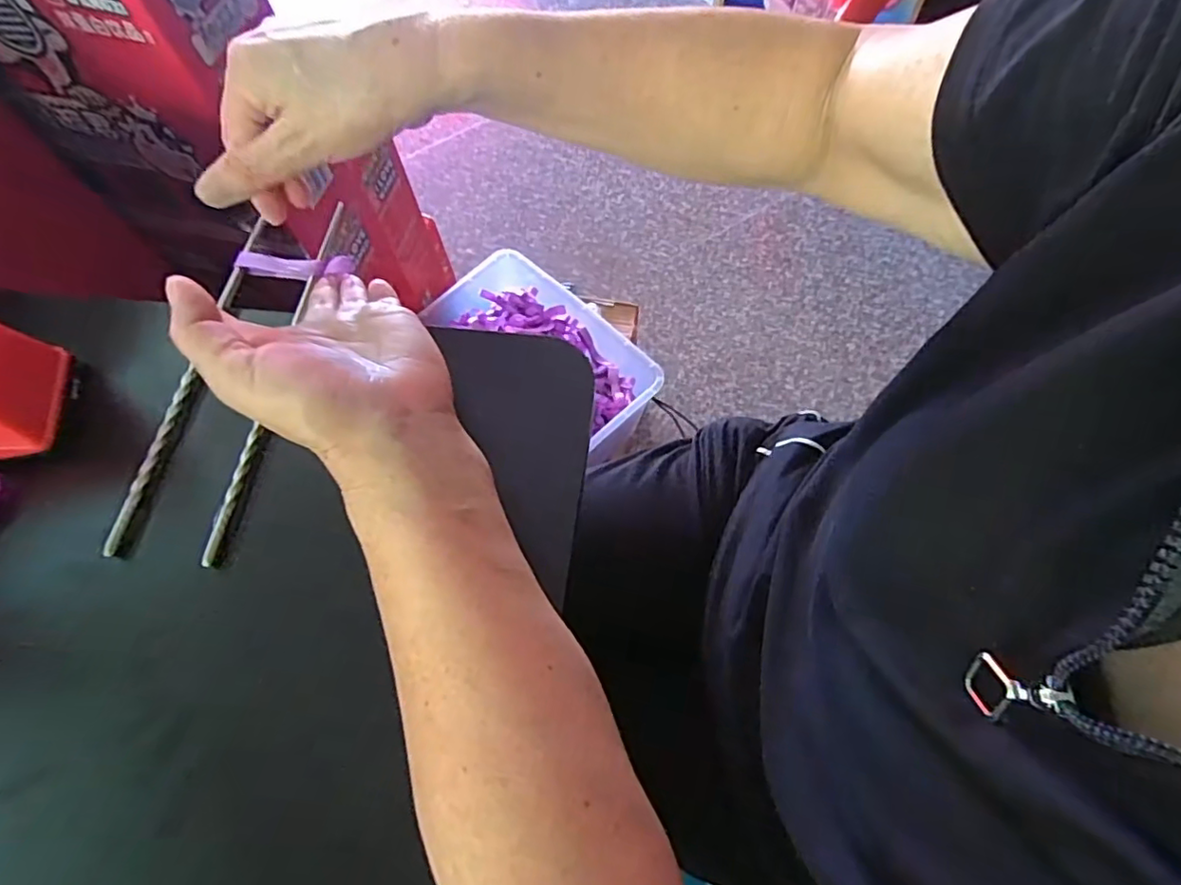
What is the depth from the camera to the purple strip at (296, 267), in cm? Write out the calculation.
Edges: (235, 264), (356, 270)
True size parallel to the image plane ≈ 7.1 cm
Size in the image = √((356 - 235)² + (270 - 264)²) = 121 px
Focal length ≈ 600 px
Distance from the camera = focal length · true size / size in the image = 600 · 7.1 / 121 = 35.2 cm
